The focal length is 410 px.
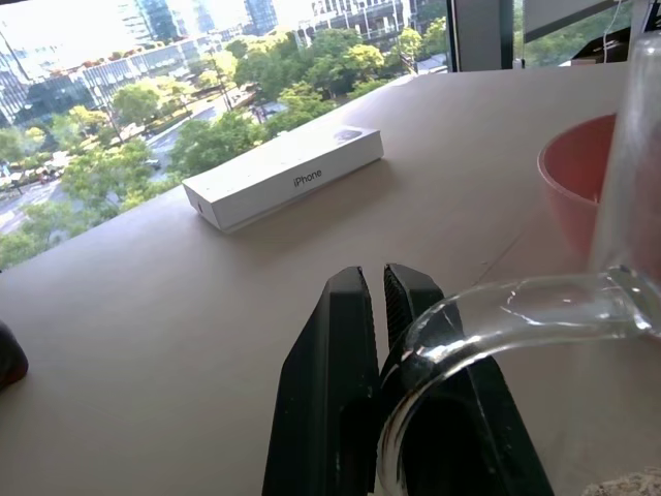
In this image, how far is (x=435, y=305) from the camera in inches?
3.00

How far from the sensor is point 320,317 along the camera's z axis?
0.07 meters

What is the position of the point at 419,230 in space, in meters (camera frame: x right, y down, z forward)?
(0.051, -0.011, 0.272)

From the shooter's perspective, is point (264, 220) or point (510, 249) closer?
point (510, 249)

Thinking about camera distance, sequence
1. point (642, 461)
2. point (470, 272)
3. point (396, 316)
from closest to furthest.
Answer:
point (396, 316)
point (642, 461)
point (470, 272)

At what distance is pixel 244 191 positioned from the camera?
0.34 meters

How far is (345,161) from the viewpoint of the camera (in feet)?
1.26

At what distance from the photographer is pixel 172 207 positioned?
439 millimetres

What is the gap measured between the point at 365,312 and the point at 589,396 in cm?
10.5

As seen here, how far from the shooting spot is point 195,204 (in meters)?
0.40

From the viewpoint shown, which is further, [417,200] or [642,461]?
[417,200]

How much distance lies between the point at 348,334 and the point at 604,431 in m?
0.10

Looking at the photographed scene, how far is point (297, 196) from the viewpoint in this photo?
0.37m

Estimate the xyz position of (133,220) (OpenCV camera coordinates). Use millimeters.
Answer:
(-218, -29, 441)

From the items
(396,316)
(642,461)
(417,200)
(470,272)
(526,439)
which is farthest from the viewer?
(417,200)

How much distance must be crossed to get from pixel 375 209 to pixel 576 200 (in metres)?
0.17

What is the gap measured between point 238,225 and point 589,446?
286 mm

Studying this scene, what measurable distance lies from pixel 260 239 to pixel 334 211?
61 mm

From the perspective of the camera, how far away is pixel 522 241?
0.23 meters

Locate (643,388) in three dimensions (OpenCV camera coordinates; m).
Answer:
(0.095, 0.044, 0.134)

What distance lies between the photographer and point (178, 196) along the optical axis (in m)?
0.46

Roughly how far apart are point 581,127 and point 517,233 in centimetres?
6.3

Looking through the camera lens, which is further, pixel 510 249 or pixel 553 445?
pixel 510 249
